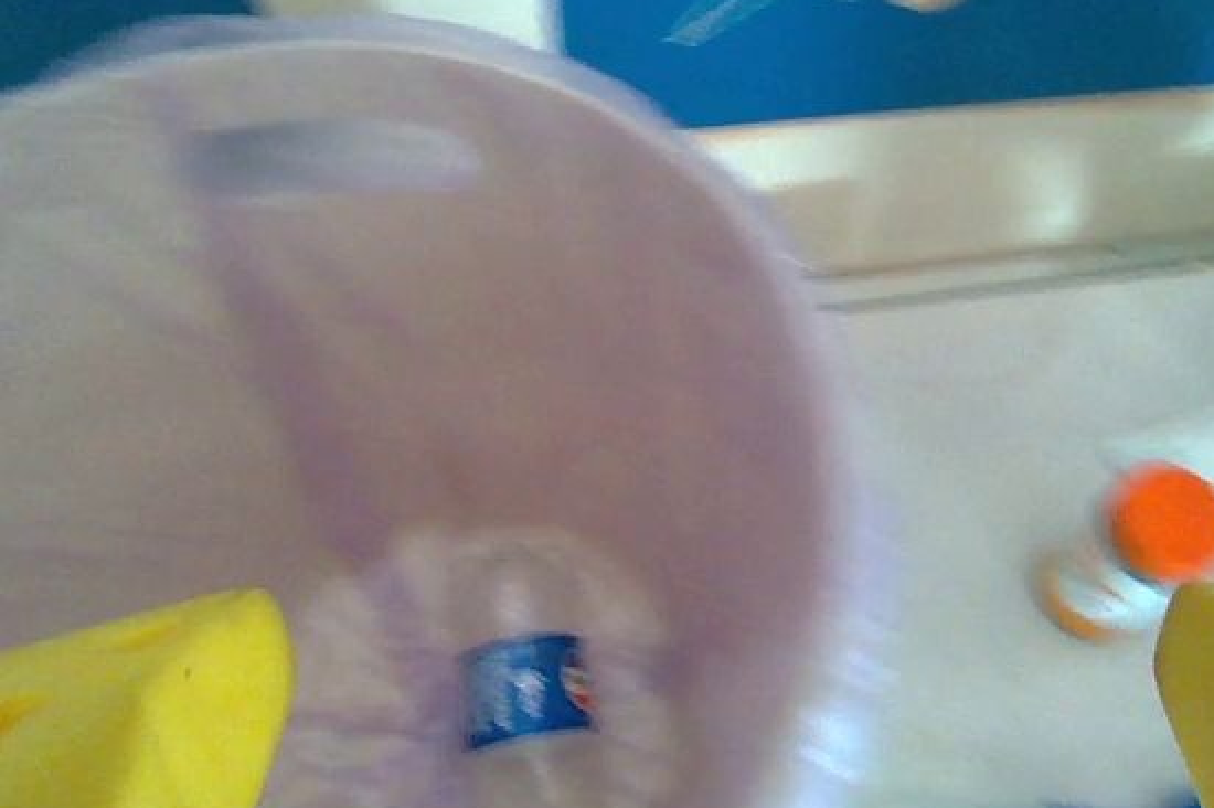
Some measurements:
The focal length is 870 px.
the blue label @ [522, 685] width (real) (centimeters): 6
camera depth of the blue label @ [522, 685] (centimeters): 41
